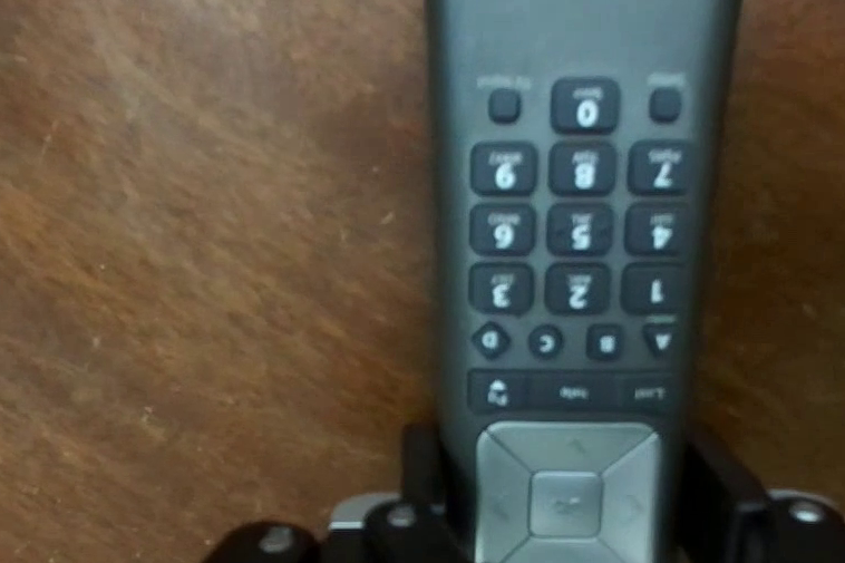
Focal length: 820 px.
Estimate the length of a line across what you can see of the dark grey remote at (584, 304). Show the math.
True size ~ 4.5 cm
Endpoints: (440, 304), (698, 304)
Size in the image = 698 - 440 = 258 px
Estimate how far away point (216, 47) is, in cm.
15.6
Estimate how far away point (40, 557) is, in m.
0.19
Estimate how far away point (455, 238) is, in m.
0.14
